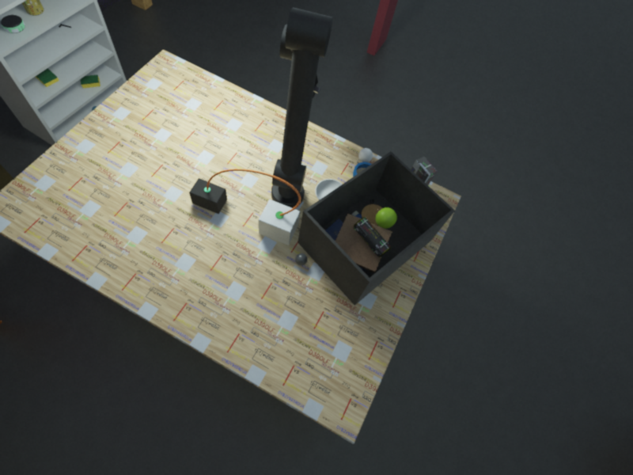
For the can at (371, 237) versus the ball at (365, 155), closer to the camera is the can.
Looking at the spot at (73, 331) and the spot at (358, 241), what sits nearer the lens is the spot at (358, 241).
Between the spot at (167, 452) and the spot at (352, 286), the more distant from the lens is the spot at (167, 452).
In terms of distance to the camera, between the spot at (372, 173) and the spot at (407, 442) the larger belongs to the spot at (407, 442).
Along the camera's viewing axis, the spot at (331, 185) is 1.59 metres out.
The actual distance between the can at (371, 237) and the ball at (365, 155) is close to 0.45 metres.
